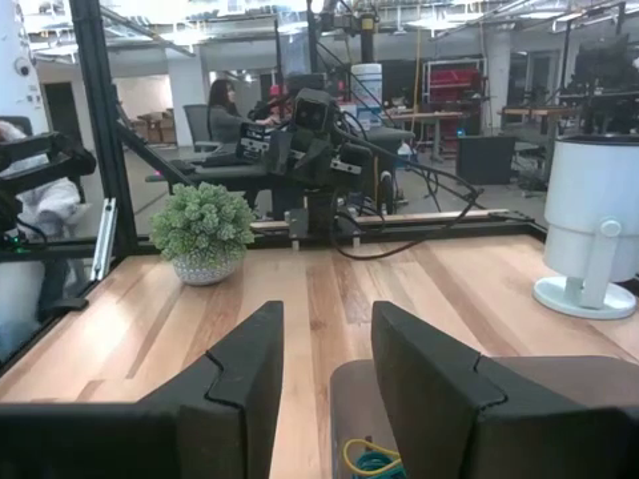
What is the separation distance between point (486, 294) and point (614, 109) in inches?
159.25

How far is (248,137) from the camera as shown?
23.91 inches

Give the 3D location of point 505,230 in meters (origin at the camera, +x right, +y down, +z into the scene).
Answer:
(0.335, -0.016, 0.809)

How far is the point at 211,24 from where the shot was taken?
3751 mm

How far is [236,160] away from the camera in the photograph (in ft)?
4.174

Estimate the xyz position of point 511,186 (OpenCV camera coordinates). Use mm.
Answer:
(1816, -499, 4240)

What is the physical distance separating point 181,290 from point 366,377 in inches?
15.82

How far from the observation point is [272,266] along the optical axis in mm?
690

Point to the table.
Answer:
(220, 339)

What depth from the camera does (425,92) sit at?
3.880 m

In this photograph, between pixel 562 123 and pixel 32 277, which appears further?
pixel 562 123

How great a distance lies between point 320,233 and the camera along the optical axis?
772mm

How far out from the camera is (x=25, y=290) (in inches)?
27.34

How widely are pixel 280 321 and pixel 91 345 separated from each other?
0.468 m

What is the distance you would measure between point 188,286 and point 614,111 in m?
4.246

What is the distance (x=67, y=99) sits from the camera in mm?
3920

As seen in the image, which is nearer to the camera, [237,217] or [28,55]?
[237,217]

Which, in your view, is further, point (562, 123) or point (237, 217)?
point (562, 123)
